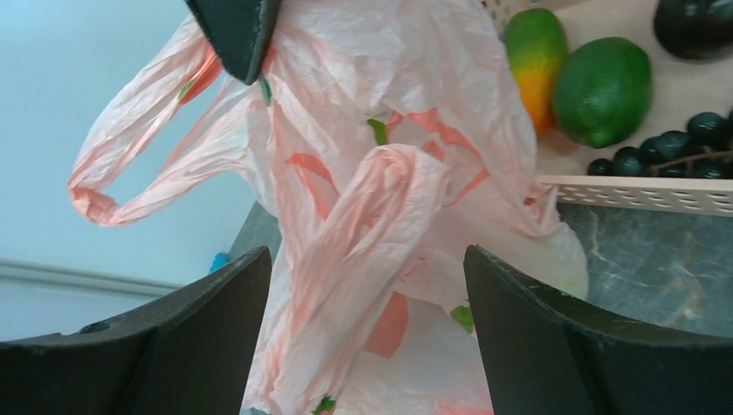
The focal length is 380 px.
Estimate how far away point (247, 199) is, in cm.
78.5
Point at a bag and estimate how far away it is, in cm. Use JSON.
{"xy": [398, 133], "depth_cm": 16.3}
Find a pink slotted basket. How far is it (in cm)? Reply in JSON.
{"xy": [693, 86], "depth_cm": 25.5}
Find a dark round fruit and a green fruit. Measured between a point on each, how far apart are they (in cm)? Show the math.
Dark round fruit: pixel (629, 166), depth: about 24.5 cm
Green fruit: pixel (604, 86), depth: about 24.7 cm
Gap in the image plane: about 5.5 cm
Depth gap = 24.7 - 24.5 = 0.2 cm
Straight-line distance = sqrt(gap in the image plane^2 + depth gap^2) = sqrt(5.5^2 + 0.2^2) = 5.5 cm
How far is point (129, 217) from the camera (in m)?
0.200
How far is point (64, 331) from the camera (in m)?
0.609
